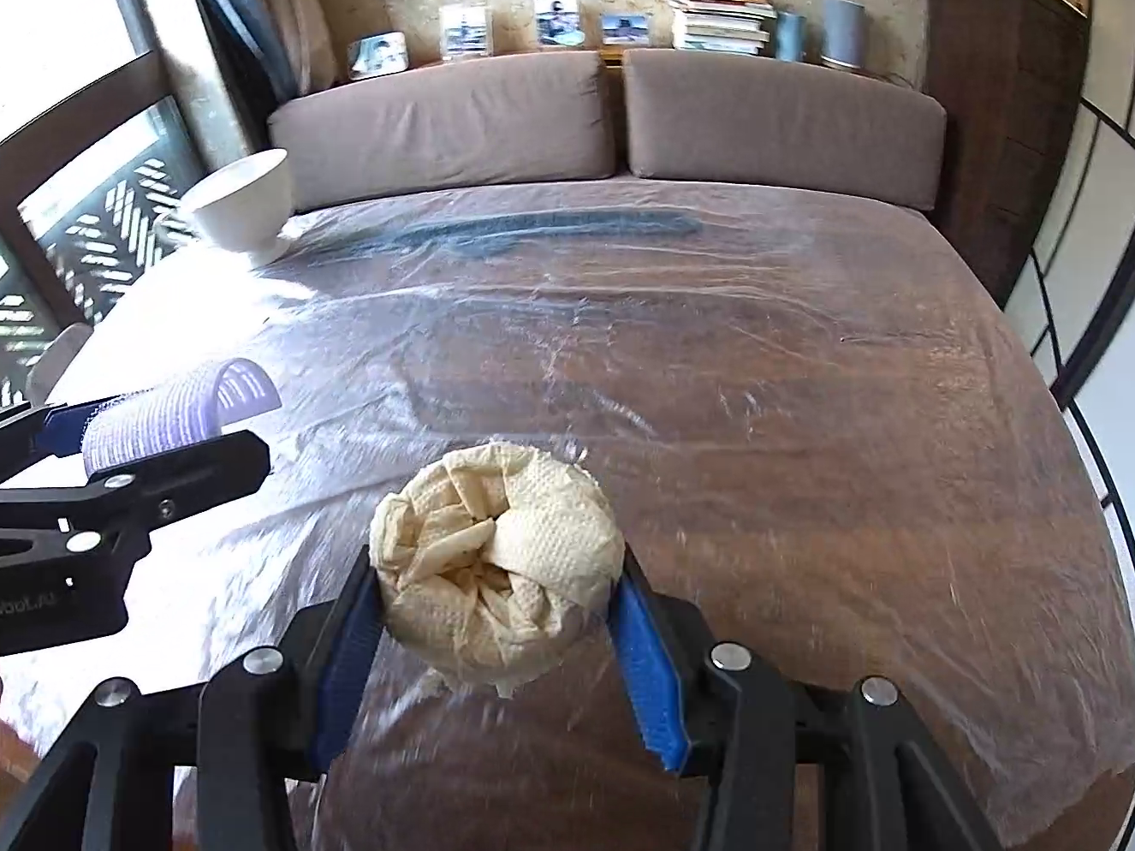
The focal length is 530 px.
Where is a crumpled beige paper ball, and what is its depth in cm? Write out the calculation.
Pixel: (498, 568)
Edge pixels: (385, 629), (607, 499)
Size in pixels = √((607 - 385)² + (629 - 499)²) = 257 px
Actual size ≈ 5.4 cm
Depth = focal length · actual size / size in pixels = 530 · 5.4 / 257 = 11.1 cm
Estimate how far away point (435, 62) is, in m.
1.253
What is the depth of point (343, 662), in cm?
7.9
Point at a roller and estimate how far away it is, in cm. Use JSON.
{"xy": [181, 410], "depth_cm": 13.6}
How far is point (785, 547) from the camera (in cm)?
16.5
